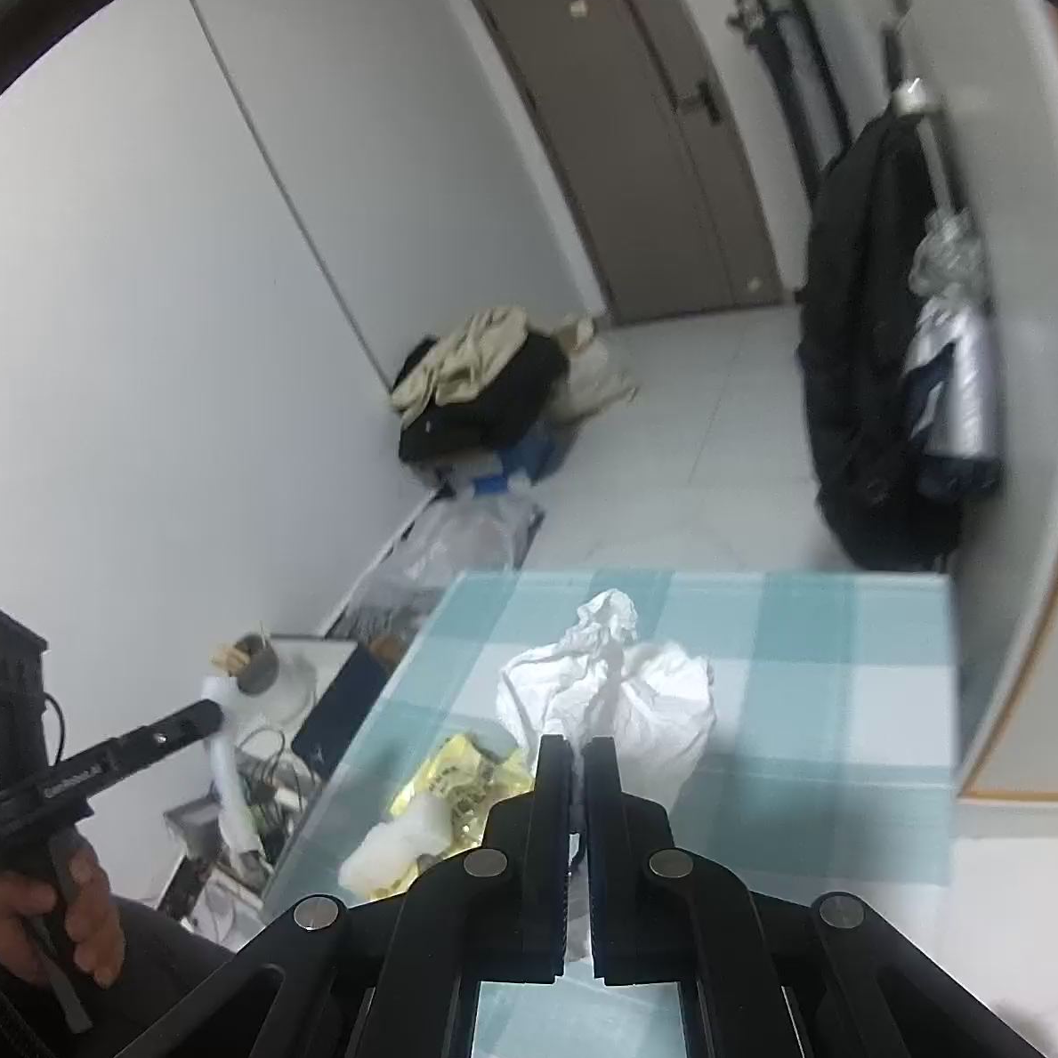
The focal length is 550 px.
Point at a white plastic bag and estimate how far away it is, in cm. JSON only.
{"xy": [586, 686], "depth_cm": 13.8}
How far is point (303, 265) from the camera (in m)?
1.01
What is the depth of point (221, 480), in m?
0.94
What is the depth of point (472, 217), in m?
1.53
